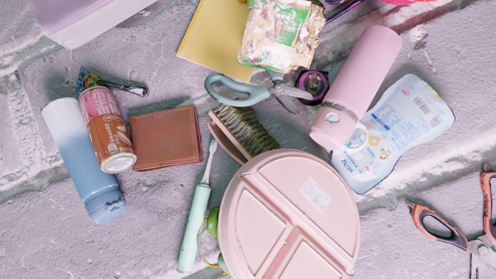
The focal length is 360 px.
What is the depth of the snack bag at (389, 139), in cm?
55.8
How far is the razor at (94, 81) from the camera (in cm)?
63.8
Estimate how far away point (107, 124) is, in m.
0.564
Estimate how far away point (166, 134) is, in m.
0.592
